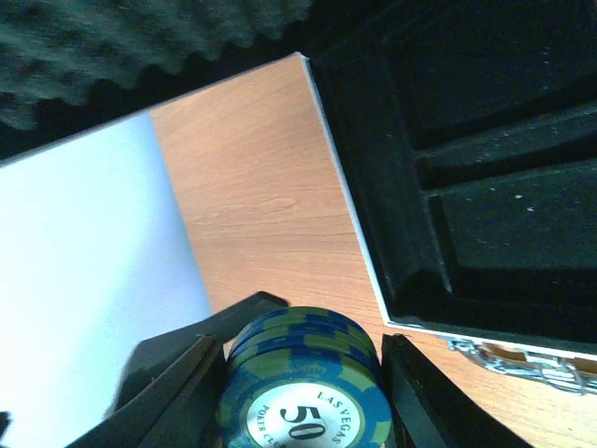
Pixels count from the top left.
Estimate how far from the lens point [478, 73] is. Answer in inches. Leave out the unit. 7.5
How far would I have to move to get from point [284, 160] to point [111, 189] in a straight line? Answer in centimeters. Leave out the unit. 37.6
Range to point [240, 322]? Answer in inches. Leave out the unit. 5.7
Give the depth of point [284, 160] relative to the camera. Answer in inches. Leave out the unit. 14.1
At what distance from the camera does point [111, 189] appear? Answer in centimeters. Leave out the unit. 59.4
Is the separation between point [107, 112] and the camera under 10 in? yes
